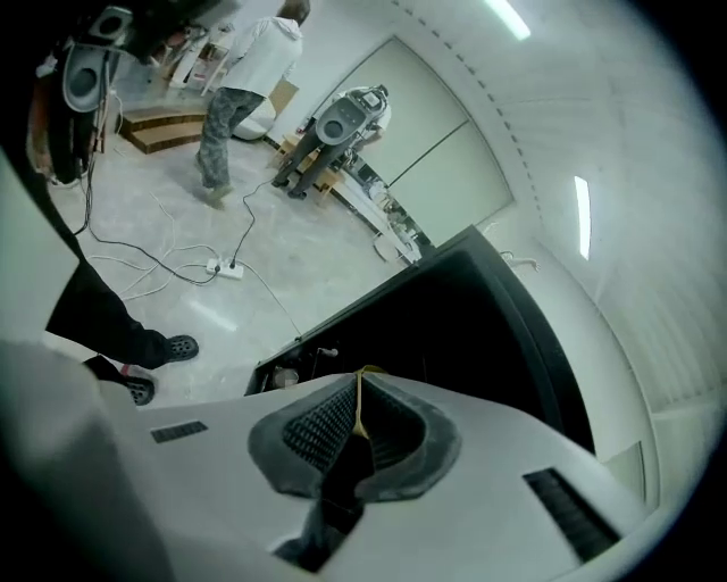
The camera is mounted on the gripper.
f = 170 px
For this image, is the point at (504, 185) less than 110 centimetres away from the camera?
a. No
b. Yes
a.
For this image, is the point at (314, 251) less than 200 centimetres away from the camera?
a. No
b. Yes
b.
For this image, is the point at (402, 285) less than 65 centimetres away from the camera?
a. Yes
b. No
a.
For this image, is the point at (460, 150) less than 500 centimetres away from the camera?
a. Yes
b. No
a.
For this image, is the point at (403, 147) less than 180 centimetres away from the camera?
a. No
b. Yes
a.
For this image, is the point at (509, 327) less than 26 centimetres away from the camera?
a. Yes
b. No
a.
